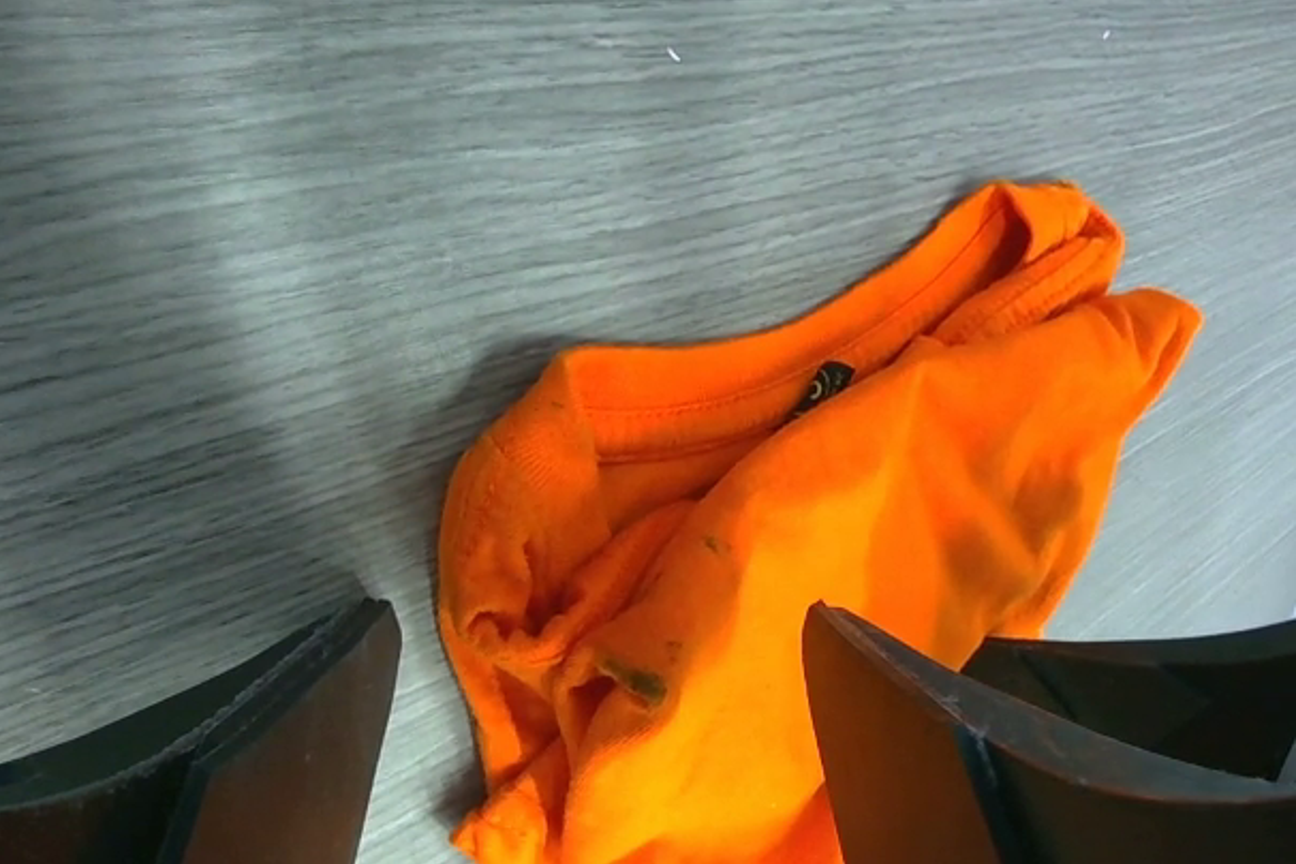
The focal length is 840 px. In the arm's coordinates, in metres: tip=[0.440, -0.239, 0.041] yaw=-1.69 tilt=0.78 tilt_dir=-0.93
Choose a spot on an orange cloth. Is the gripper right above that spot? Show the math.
Orange cloth: at (646, 531)
Going straight down, the gripper lands at: (577, 600)
Gap right in the picture: about 0.020 m
Gap up in the picture: about 0.006 m
Picture right, in the arm's axes = (cos(yaw), sin(yaw)) = (cos(-1.69), sin(-1.69)) = (-0.119, -0.993)
Picture up, in the arm's axes = (-sin(yaw), cos(yaw)) = (0.993, -0.119)
Move = gap right * picture right + gap up * picture up = 0.020 * (-0.119, -0.993) + 0.006 * (0.993, -0.119) = (0.004, -0.021) m
Target = tip + move = (0.440, -0.239) + (0.004, -0.021) = (0.444, -0.260) m
Distance to move = sqrt(0.004^2 + (-0.021)^2) = 0.021 m
Lined up (within 0.02 m)? 0.021 >= 0.02, so no
